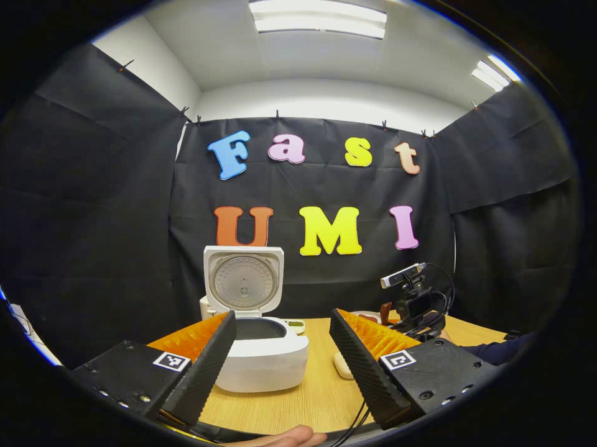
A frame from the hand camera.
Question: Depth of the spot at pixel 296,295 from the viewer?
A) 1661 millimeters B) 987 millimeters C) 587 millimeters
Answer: B

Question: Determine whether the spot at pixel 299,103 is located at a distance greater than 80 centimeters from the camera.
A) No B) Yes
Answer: B

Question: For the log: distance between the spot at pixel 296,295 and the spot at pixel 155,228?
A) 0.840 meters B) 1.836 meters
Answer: A

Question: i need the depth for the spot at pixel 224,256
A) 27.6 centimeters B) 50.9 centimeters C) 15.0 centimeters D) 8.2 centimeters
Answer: B

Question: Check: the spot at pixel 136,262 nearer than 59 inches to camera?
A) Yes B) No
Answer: A

